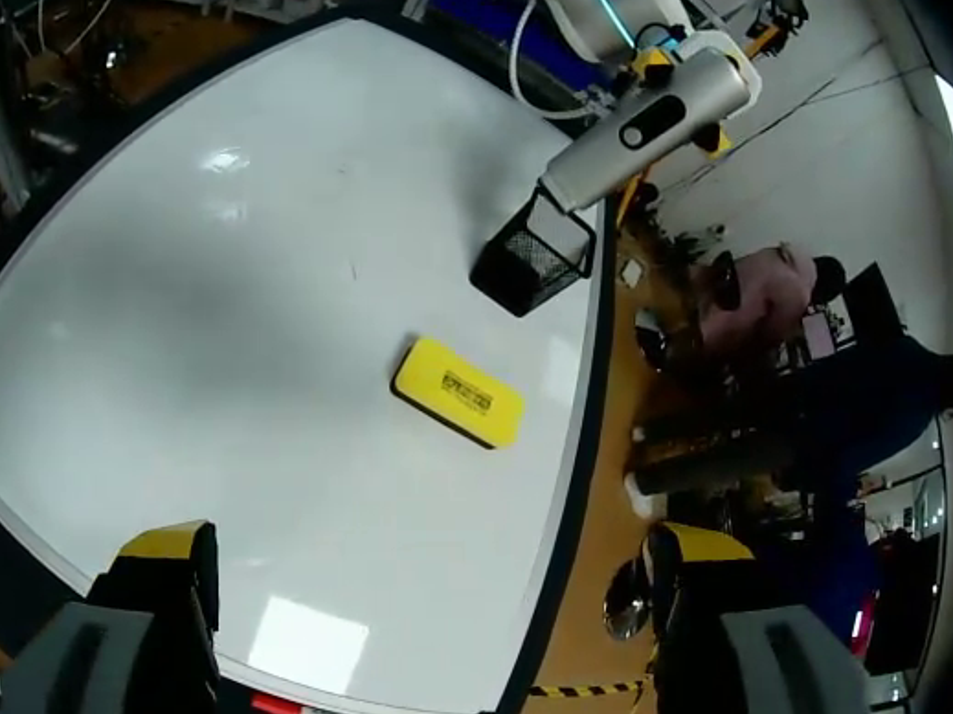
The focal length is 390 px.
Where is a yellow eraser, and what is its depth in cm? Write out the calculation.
Pixel: (436, 380)
Endpoints: (404, 361), (517, 427)
Size in the image = sqrt((517 - 404)^2 + (427 - 361)^2) = 131 px
Physical size: about 10.9 cm
Depth = focal length * physical size / size in the image = 390 * 10.9 / 131 = 32.5 cm
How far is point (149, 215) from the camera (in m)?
0.260
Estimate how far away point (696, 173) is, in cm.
187.6
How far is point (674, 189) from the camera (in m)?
2.066
